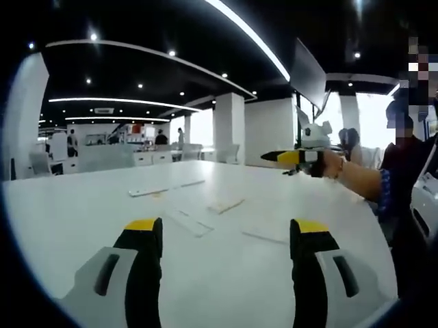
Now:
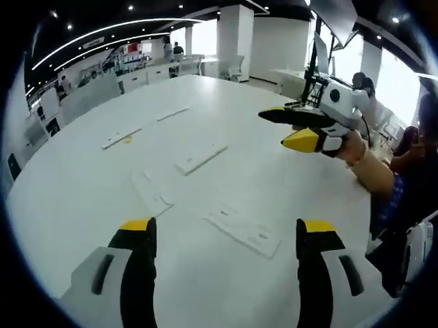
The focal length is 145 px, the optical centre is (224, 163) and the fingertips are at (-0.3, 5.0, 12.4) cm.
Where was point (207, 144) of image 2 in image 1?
[229, 197]
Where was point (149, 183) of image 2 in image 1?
[188, 217]
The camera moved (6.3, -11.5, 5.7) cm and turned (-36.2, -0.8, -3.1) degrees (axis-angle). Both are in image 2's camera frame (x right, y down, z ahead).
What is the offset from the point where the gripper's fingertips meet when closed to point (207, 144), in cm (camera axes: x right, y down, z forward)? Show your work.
Same point in image 1: (229, 197)
Lens distortion: small
With the camera's turn undone = (229, 197) rotated by (36.2, 0.8, 3.1) degrees = (232, 102)
Shift in y = 102 - 144 = -42 px
Pixels from centre = 102 - 163 = -61 px
Depth = (focal length * move down - pixels from centre * move ahead) / shift = (145 * (-11.5) - (-61) * 5.7) / (-42) = (-1667.5 - (-347.7)) / (-42) = -1319.8 / (-42) = 31.4 cm
Right of the camera ≈ -3.9 cm
Down from the camera ≈ -4.1 cm
From the fingertips = (right, down, depth) - fingertips = (-3.9, -4.1, 31.4) - (-0.3, 5.0, 12.4) = (-3.6, -9.1, 19.0) cm
Between the fingers? no
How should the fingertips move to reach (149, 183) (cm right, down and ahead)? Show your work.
Same point in image 1: (188, 217)
Lens distortion: small
With the camera's turn undone = (188, 217) rotated by (36.2, 0.8, 3.1) degrees = (191, 120)
Shift in y = 120 - 183 = -63 px
Pixels from centre = 120 - 163 = -43 px
Depth = (focal length * move down - pixels from centre * move ahead) / shift = (145 * (-11.5) - (-43) * 5.7) / (-63) = (-1667.5 - (-245.1)) / (-63) = -1422.4 / (-63) = 22.6 cm
Right of the camera ≈ -13.1 cm
Down from the camera ≈ 3.5 cm
From the fingertips = (right, down, depth) - fingertips = (-13.1, 3.5, 22.6) - (-0.3, 5.0, 12.4) = (-12.8, -1.5, 10.2) cm
Between the fingers? no
